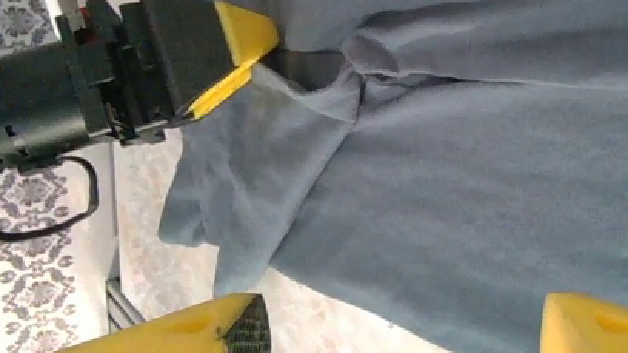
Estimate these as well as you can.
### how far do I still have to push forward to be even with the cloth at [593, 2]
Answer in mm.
137 millimetres.

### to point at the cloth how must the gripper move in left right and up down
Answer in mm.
Right: 68 millimetres and up: 9 millimetres.

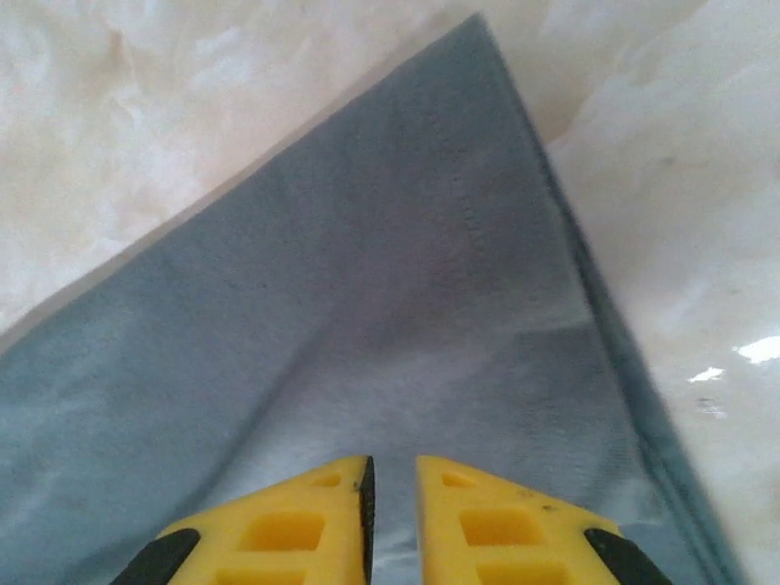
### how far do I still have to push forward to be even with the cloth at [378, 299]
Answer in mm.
50 millimetres.

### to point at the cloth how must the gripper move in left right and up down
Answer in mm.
Left: 4 millimetres and up: 15 millimetres.

